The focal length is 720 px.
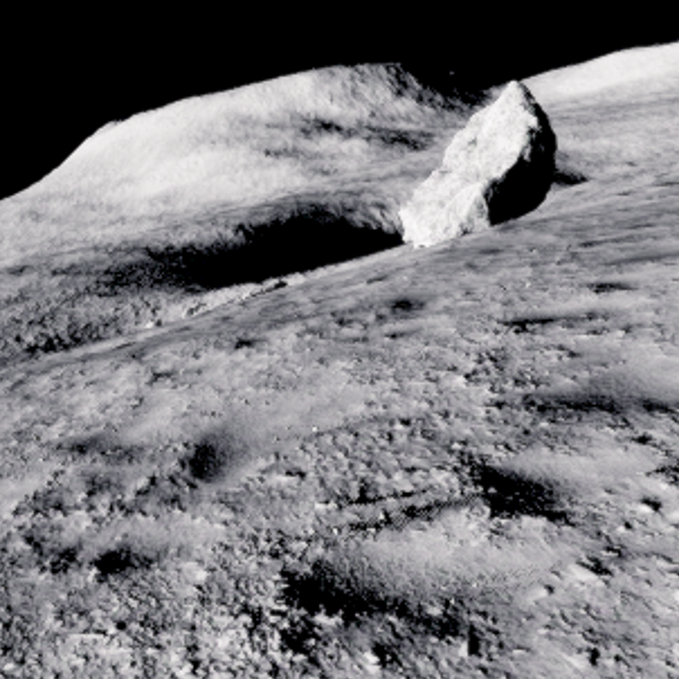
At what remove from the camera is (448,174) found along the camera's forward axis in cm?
3415

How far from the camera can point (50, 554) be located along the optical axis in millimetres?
3879

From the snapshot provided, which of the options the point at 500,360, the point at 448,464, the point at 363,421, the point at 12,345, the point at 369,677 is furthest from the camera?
the point at 12,345

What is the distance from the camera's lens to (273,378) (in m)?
6.64

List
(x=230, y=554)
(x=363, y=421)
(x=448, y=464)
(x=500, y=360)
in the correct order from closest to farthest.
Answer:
(x=230, y=554), (x=448, y=464), (x=363, y=421), (x=500, y=360)

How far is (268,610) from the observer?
2.76 m

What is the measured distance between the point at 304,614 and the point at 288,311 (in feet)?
30.5

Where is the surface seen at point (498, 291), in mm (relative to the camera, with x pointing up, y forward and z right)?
(468, 7901, 1722)

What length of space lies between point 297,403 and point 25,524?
2148 millimetres

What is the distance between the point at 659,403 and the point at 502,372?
1.38m

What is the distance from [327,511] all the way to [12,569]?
5.75ft

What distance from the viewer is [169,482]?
459 centimetres

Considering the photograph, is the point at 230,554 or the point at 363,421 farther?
the point at 363,421

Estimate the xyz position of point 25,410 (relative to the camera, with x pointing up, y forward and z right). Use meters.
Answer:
(-0.87, 8.40, -3.61)

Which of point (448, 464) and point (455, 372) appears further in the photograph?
point (455, 372)

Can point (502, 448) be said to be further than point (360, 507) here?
Yes

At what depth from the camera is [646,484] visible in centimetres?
305

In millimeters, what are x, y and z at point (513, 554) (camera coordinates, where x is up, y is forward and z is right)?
(-861, 2742, 695)

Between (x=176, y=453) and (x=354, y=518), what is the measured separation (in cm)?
217

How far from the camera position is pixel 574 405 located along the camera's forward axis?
4.20m

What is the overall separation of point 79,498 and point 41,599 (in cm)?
139

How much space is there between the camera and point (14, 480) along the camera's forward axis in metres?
5.51

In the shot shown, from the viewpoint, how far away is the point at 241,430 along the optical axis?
17.5 ft
